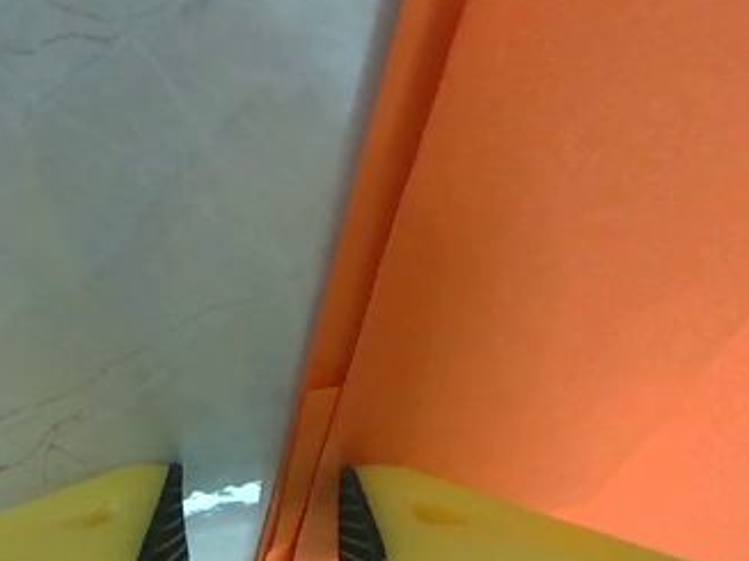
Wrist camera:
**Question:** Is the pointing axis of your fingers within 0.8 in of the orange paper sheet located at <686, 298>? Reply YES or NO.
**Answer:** NO

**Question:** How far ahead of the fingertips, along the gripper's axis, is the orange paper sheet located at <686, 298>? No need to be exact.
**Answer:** About 1 cm.

